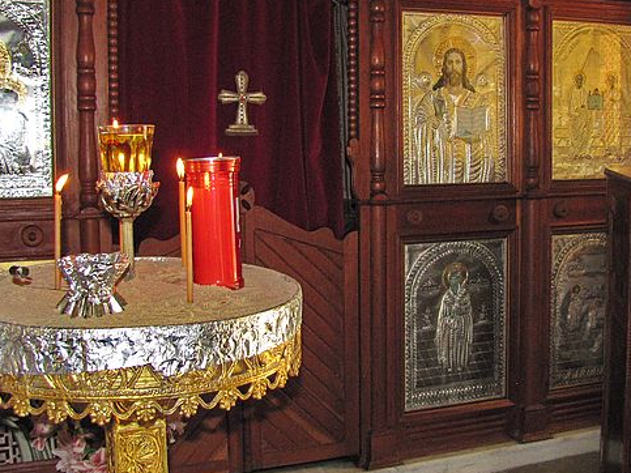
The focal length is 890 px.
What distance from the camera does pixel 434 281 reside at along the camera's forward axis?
4.68 m

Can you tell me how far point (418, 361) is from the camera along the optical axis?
472cm

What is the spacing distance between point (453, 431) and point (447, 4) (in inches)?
89.0

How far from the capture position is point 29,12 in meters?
4.08

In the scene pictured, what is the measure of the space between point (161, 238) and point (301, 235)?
2.25 feet

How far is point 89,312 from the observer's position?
205 cm

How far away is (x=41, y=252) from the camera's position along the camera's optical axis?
13.7 ft

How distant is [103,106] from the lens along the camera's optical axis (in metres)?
4.16

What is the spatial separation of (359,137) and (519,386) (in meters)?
1.63

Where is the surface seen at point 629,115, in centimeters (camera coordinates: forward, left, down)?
(501, -182, -70)

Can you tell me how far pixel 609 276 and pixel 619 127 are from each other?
1.63 m

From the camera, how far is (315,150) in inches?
179

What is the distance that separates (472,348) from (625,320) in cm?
143

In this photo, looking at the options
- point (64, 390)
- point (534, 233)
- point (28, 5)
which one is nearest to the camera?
point (64, 390)

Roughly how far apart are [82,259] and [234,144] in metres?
2.44

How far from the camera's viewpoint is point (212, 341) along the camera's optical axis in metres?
1.96

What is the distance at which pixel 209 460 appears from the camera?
4.54 m

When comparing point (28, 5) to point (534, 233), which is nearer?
point (28, 5)

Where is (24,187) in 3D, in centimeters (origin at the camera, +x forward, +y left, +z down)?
(414, 129, -22)

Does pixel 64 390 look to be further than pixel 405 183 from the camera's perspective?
No

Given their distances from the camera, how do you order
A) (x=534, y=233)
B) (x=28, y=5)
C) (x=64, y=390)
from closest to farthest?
1. (x=64, y=390)
2. (x=28, y=5)
3. (x=534, y=233)

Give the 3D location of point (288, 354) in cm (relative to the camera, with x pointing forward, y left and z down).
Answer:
(216, 6, 28)
